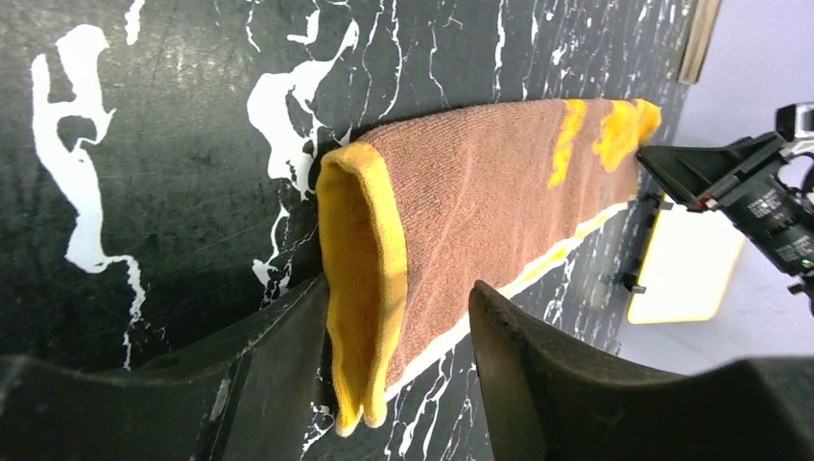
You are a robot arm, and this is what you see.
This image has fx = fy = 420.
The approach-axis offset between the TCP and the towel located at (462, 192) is 6.0 centimeters.
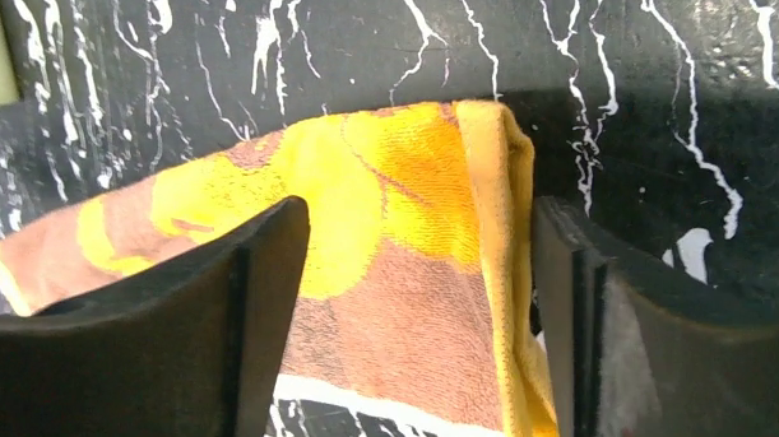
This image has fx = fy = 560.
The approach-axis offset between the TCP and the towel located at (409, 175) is 2.4 centimeters.
